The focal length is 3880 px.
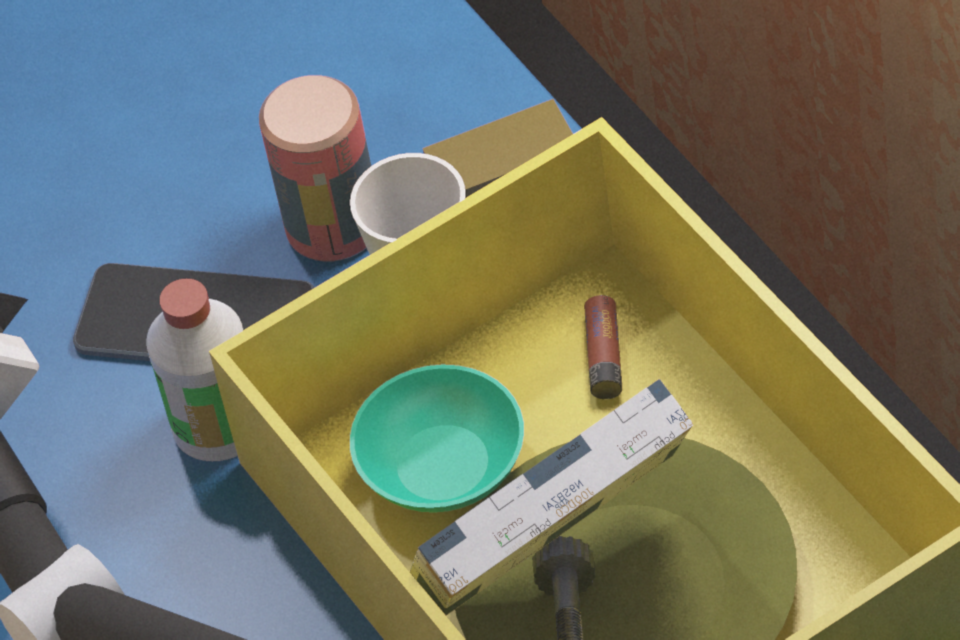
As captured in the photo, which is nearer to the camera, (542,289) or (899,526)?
(899,526)

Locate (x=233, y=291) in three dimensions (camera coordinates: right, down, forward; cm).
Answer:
(-16.4, -1.9, 258.5)

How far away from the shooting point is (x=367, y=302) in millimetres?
2463

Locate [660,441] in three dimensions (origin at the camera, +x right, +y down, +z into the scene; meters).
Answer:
(0.108, 0.072, 2.313)

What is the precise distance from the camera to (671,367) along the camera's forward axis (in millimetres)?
2512

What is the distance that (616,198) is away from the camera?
8.292 feet

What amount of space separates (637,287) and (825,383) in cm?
22.2

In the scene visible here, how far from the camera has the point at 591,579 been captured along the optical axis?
239.4 centimetres

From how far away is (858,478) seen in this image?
240.9 cm

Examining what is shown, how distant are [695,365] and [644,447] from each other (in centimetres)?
20.9

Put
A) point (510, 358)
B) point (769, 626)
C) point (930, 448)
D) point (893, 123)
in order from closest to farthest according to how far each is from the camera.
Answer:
point (769, 626)
point (510, 358)
point (893, 123)
point (930, 448)

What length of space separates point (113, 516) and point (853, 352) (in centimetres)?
95.2

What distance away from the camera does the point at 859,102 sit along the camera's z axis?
299.7cm

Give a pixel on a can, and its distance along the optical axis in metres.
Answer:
(316, 163), 2.517 metres

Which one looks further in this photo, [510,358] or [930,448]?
[930,448]

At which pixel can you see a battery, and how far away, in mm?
(603, 347), 2502 mm

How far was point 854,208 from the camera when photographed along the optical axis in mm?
3120

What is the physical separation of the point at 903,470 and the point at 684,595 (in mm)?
165

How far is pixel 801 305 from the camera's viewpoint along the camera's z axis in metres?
3.301
